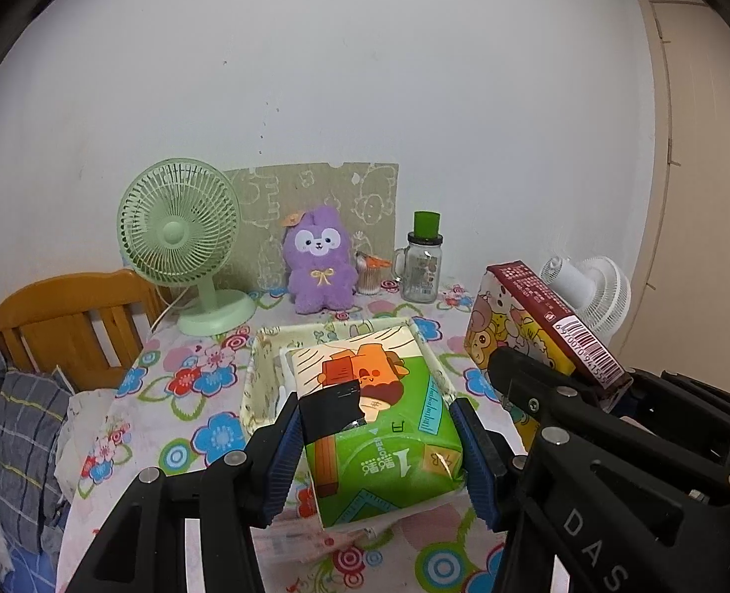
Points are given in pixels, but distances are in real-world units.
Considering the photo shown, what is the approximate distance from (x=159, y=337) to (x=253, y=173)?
1.290ft

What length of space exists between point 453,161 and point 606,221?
2.238 feet

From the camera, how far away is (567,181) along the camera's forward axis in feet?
2.46

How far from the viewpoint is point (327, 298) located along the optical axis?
597 mm

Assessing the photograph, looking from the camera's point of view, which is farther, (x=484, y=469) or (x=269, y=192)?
(x=269, y=192)

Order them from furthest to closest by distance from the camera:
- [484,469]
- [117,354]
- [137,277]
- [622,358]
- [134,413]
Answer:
[622,358] → [117,354] → [137,277] → [134,413] → [484,469]

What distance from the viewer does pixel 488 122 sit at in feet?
2.10

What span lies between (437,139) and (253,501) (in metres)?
0.75

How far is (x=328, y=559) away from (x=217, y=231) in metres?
0.46

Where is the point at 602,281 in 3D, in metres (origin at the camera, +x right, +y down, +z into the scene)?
(0.655, -0.058, 0.664)

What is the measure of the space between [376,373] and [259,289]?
0.66m

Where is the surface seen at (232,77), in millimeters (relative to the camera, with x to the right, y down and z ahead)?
(-285, -475, 488)

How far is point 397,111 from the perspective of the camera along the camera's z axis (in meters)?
0.60

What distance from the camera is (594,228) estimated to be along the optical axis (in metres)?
0.84

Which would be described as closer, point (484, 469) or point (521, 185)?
point (484, 469)

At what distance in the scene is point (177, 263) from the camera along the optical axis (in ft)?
1.39

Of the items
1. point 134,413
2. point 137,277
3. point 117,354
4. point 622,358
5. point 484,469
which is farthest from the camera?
point 622,358

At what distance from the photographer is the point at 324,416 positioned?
98 mm

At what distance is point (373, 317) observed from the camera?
0.59 m

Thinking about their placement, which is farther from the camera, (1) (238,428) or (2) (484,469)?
(1) (238,428)

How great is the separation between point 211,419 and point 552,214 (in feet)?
3.22

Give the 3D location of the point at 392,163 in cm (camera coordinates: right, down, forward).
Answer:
(6.0, -30.5, 65.0)

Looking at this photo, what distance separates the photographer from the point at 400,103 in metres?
0.59
